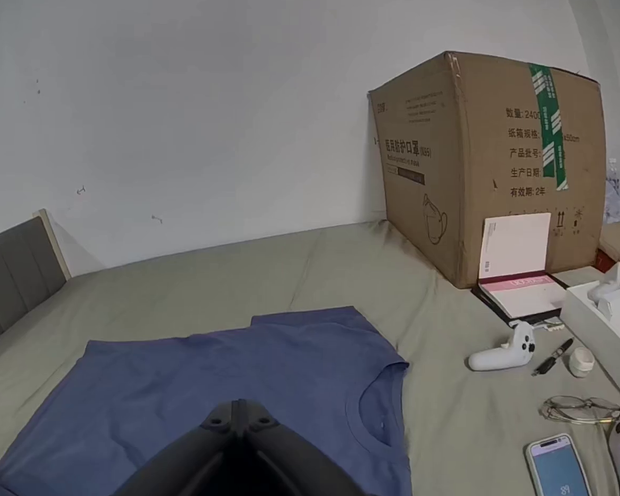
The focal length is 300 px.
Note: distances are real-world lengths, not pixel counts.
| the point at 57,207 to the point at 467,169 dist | 1.559 metres |
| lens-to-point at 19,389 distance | 0.393 metres |
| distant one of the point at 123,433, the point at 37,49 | the point at 37,49 |
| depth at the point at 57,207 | 1.051 metres |
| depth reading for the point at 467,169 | 0.562 metres |
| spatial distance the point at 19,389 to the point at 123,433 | 0.375 metres |
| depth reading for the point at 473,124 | 0.530 metres |
